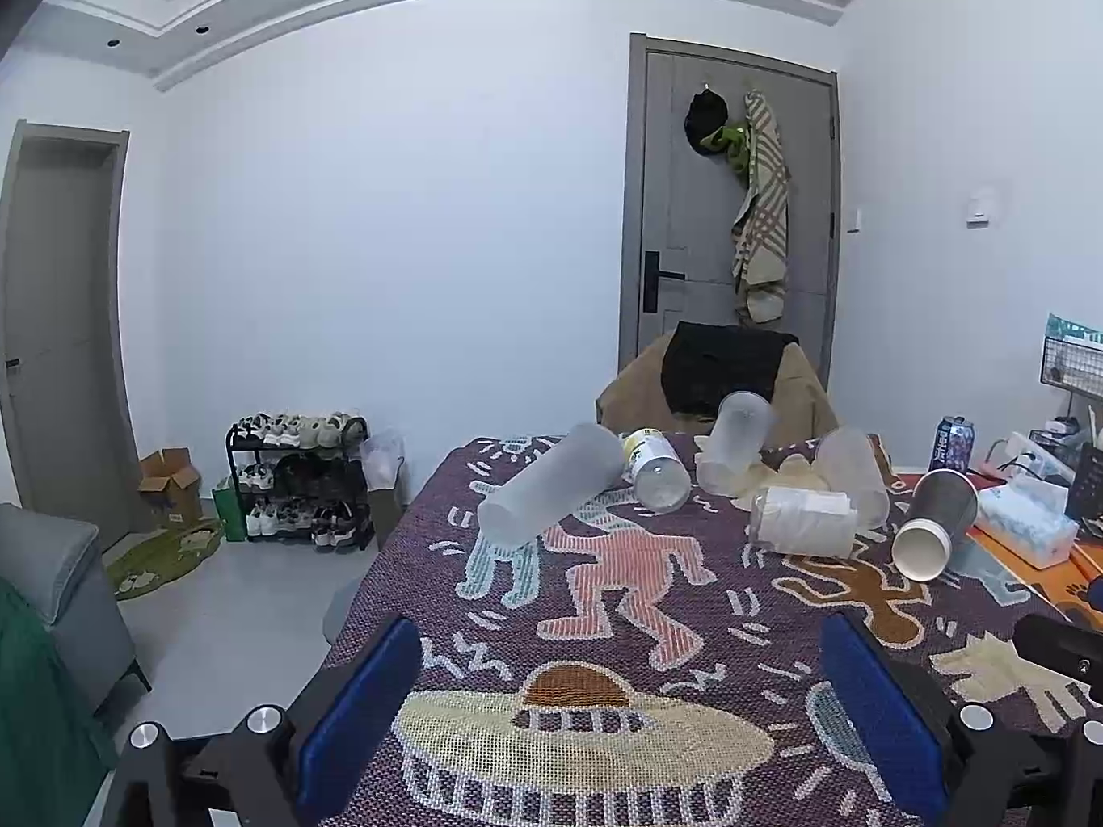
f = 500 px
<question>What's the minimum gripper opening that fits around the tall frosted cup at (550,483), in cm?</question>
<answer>About 6.8cm</answer>
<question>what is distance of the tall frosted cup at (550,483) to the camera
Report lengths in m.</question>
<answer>About 0.517m</answer>
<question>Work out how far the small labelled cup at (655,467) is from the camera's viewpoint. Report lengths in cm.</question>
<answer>About 55.9cm</answer>
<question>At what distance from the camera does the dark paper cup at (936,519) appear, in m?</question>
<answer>About 0.414m</answer>
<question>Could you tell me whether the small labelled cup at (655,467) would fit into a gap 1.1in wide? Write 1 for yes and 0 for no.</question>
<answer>0</answer>
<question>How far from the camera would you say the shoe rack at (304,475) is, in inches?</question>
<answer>About 67.6in</answer>
